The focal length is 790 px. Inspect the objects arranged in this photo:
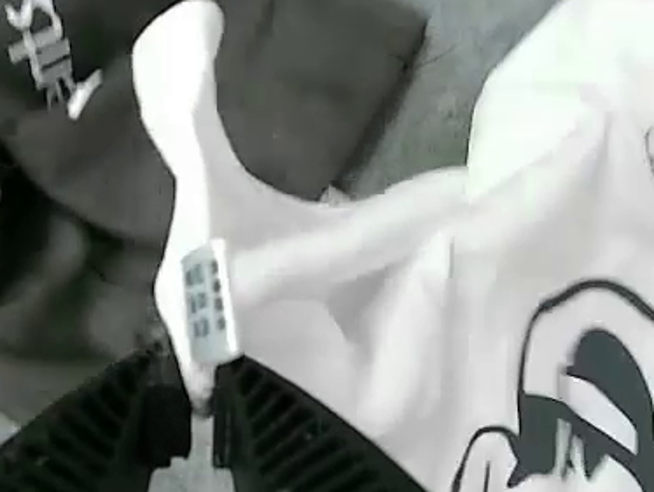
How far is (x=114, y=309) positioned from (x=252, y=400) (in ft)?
0.522

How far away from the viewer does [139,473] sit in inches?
4.25

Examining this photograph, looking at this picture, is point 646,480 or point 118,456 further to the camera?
point 646,480

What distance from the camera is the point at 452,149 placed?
28.0 cm

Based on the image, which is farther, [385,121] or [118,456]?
[385,121]

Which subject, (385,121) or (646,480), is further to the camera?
(385,121)

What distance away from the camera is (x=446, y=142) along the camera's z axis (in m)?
0.281

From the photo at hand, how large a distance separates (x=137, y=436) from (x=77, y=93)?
0.532 feet

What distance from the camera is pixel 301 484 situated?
0.097 metres

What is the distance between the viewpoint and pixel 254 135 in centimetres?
27.3

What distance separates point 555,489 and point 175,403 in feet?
0.457

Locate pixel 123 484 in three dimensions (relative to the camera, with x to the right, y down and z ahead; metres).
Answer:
(-0.025, 0.030, 0.099)

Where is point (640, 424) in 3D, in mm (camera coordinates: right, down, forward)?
(84, 48, 230)

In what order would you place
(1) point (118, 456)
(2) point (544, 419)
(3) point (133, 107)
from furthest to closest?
1. (3) point (133, 107)
2. (2) point (544, 419)
3. (1) point (118, 456)

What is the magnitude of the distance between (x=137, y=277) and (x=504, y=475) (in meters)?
0.129

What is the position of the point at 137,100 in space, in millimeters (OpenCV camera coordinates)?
(-63, -48, 258)

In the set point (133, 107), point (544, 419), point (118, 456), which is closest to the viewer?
point (118, 456)

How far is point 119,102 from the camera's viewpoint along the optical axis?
25.0 centimetres

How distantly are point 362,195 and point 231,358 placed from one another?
0.155 metres

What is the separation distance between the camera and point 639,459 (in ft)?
0.755

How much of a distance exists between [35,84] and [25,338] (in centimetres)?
7.8

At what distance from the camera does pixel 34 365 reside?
0.770 ft

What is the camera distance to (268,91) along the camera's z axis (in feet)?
0.905
